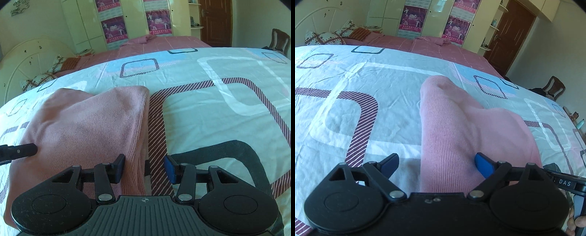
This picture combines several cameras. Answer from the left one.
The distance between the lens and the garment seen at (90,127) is 157 mm.
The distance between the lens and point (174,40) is 1356 mm.
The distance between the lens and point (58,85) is 411 mm.
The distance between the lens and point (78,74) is 432 mm.
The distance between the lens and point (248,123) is 168 mm.
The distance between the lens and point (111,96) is 195 mm.
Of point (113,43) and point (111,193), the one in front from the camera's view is point (111,193).
